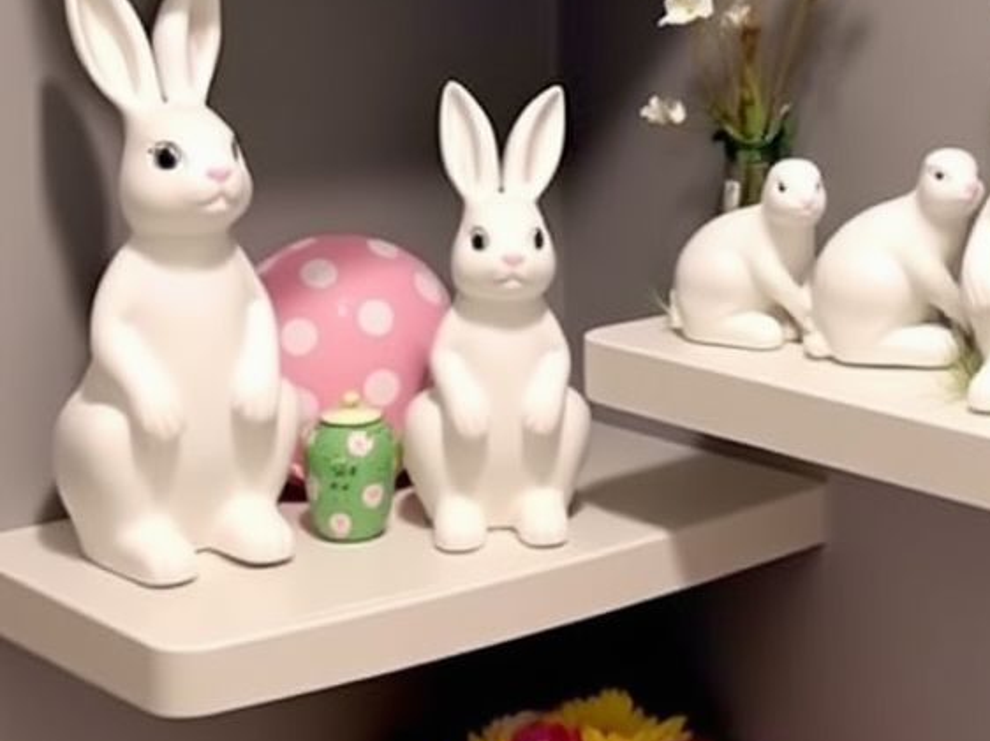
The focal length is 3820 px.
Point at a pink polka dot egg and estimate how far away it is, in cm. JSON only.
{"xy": [353, 321], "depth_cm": 165.8}
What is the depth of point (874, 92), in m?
1.679
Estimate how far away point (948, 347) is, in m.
1.576
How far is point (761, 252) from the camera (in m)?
1.621
